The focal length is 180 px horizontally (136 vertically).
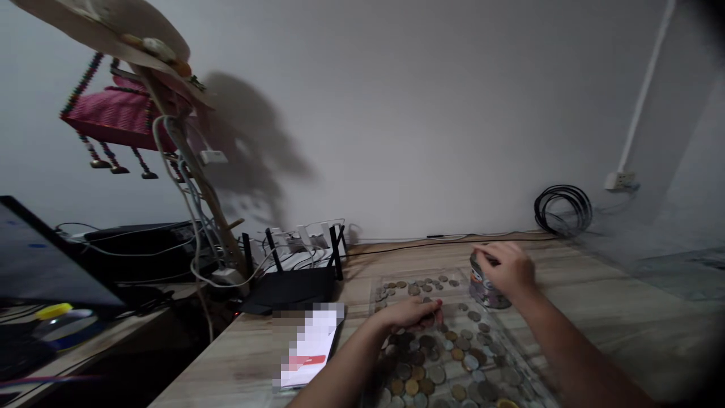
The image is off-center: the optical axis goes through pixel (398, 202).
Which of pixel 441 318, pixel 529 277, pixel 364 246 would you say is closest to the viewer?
pixel 529 277

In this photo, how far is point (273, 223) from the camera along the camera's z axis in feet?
2.384

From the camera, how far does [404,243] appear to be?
2.461 ft

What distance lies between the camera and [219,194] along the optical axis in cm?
69.6

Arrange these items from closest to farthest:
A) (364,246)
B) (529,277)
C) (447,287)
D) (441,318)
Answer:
(529,277), (441,318), (447,287), (364,246)

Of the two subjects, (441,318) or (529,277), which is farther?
(441,318)

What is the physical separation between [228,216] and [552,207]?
4.581 feet

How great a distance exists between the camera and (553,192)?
0.761m

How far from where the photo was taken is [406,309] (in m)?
0.301

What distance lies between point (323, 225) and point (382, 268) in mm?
282

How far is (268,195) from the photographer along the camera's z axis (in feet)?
2.249

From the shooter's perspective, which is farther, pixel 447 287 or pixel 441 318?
pixel 447 287

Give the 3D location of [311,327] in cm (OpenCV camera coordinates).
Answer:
(-20.2, 38.7, 41.8)

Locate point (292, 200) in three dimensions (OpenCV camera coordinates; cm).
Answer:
(-41.5, -1.3, 71.0)

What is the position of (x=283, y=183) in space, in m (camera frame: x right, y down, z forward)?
(-0.428, -0.098, 0.674)

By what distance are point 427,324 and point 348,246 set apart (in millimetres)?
509

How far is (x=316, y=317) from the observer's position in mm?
421

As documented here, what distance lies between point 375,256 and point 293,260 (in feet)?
0.921

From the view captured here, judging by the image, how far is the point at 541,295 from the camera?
0.266 meters

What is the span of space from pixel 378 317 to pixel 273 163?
687 millimetres

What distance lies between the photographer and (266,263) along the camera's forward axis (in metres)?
0.594

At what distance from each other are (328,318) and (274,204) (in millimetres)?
548
